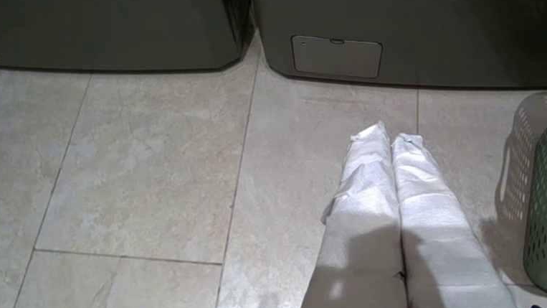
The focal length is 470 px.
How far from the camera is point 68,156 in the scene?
99.0 centimetres

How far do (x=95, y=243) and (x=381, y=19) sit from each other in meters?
0.654

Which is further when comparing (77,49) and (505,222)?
(77,49)

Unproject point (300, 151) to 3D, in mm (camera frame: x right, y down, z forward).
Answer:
(55, -4, 928)

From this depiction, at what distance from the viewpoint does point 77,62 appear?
1.016m

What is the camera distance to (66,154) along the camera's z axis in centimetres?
99.2

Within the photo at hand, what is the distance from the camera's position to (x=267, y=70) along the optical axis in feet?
3.321

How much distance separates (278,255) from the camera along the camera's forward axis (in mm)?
851

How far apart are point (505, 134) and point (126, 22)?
756 mm

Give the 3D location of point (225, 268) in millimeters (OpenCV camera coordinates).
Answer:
(-85, 207, 857)

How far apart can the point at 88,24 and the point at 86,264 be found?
0.433 meters

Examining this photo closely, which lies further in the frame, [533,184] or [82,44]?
[82,44]

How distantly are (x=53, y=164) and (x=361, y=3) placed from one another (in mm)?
673

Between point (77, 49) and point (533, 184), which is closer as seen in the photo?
point (533, 184)

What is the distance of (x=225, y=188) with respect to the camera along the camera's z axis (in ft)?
3.016

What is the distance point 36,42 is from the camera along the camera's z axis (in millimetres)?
965

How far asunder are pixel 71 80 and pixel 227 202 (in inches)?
17.53

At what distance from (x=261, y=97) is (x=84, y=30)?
1.121 feet

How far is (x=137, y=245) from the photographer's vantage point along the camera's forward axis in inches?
35.29

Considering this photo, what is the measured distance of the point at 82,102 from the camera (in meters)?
1.037

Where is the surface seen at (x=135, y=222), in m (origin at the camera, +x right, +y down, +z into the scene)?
(-0.254, 0.129, 0.916)
